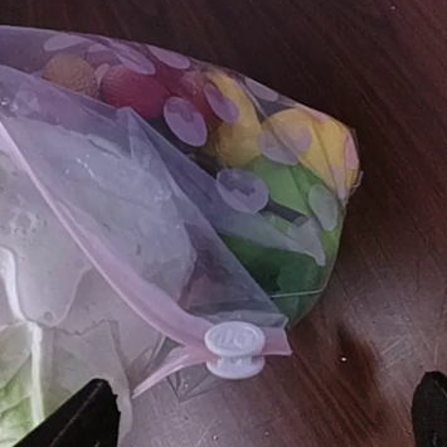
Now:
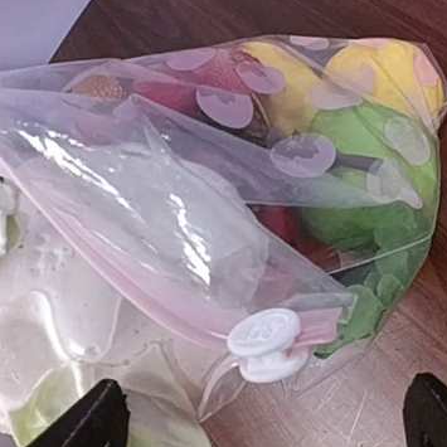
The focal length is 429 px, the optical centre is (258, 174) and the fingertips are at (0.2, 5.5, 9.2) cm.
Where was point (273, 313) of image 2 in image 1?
[241, 325]
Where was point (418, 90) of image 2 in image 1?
[342, 168]
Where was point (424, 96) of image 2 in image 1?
[345, 175]
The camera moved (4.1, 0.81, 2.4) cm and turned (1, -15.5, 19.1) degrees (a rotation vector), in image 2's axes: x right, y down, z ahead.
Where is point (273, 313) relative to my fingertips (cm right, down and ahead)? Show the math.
Match in image 1: (241, 325)
Lens distortion: small
Without the rotation = (241, 325) rotated by (-1, 15.5, -19.1) degrees = (412, 317)
Parallax in x = 412 - 273 = 139 px
Pixels from centre = 412 - 258 = 154 px
Depth = (focal length × move right - pixels from centre × move ahead) / parallax = (429 × 4.1 - 154 × 2.4) / 139 = (1758.9 - 369.6) / 139 = 1389.3 / 139 = 10.0 cm
Right of the camera ≈ 0.4 cm
Down from the camera ≈ 3.4 cm
From the fingertips = (right, down, depth) - fingertips = (0.4, 3.4, 10.0) - (0.2, 5.5, 9.2) = (0.2, -2.1, 0.8) cm
Is that point where the fingertips would close? no
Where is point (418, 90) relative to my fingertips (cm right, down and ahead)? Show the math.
Match in image 1: (342, 168)
Lens distortion: too large to triangulate
Depth by eye ≈ 22.7 cm
Right of the camera ≈ 9.1 cm
Down from the camera ≈ -4.8 cm
From the fingertips = (right, down, depth) - fingertips = (9.1, -4.8, 22.7) - (0.2, 5.5, 9.2) = (8.9, -10.3, 13.5) cm
Is that point where the fingertips would close? no
